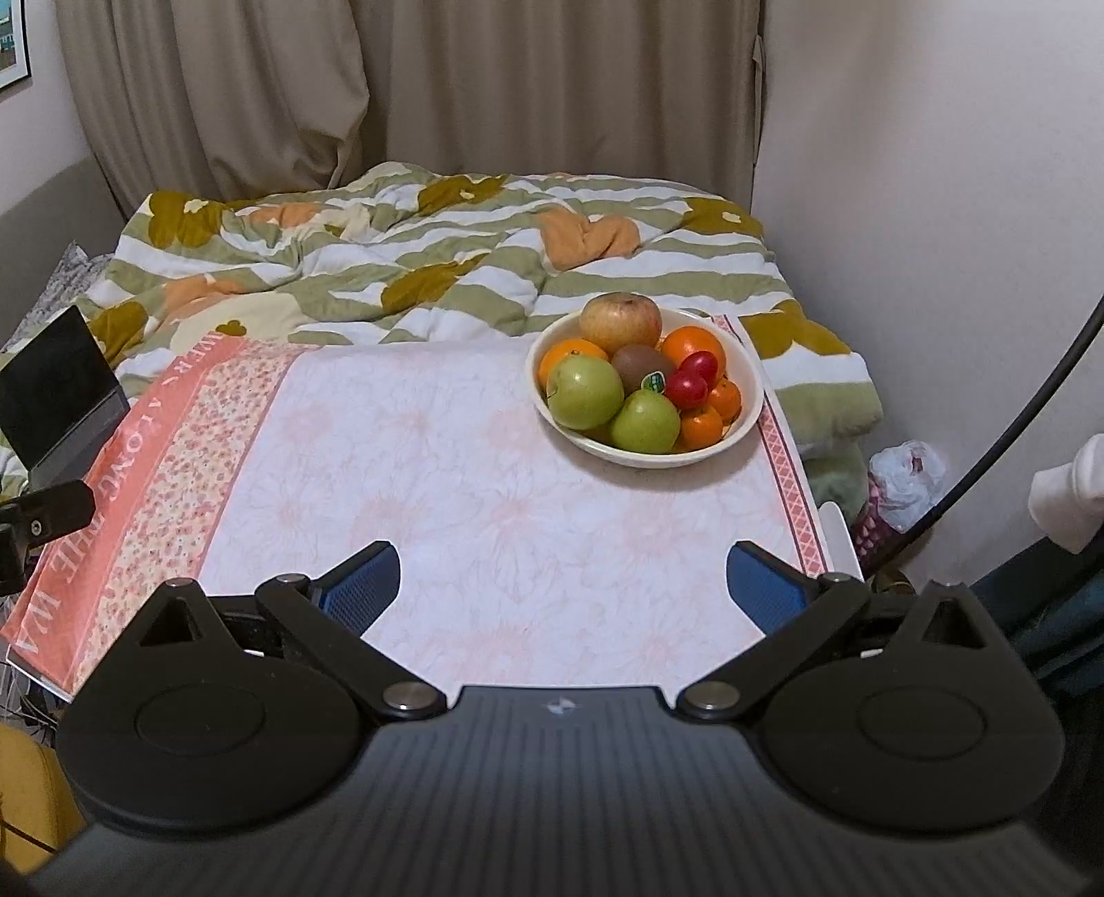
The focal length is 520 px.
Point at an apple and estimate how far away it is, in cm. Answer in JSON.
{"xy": [615, 322], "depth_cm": 42.8}
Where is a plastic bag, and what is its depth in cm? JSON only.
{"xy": [910, 475], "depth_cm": 71.1}
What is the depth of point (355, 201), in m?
1.178
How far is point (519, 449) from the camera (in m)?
0.411
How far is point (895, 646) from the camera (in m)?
0.060
